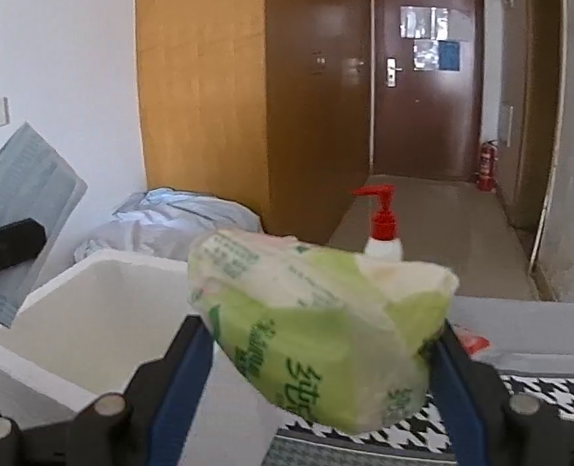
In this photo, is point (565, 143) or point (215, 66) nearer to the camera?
point (215, 66)

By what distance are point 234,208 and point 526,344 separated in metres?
1.22

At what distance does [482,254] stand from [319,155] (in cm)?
114.9

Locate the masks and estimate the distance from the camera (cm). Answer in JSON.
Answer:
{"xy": [13, 190], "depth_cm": 16.1}

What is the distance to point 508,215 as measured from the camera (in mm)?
2732

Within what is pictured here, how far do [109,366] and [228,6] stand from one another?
4.396ft

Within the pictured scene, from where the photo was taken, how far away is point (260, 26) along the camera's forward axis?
1.30 meters

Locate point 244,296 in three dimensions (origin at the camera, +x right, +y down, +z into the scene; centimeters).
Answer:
(-1.1, 1.7, 10.8)

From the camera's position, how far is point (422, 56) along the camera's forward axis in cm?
331.9

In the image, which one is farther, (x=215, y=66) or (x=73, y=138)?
(x=215, y=66)

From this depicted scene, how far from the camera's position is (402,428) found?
34.5 cm

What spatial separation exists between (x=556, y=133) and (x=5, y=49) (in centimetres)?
233.1

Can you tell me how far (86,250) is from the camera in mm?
1305

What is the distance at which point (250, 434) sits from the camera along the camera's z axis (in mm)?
283

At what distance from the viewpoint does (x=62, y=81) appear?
1.18 meters

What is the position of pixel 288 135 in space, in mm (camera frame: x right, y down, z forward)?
(3, -405, 1675)

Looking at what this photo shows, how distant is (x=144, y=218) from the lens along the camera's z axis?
1.52 meters

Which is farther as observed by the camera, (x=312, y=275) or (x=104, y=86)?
(x=104, y=86)
